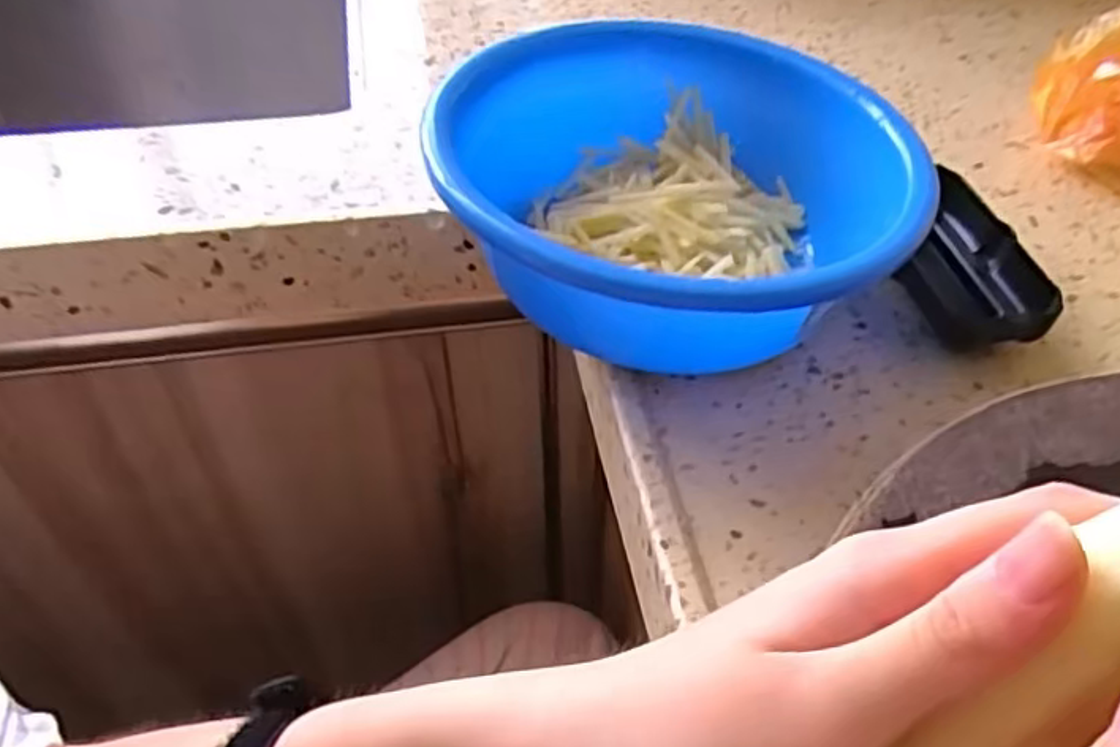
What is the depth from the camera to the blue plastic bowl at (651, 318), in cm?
37.1
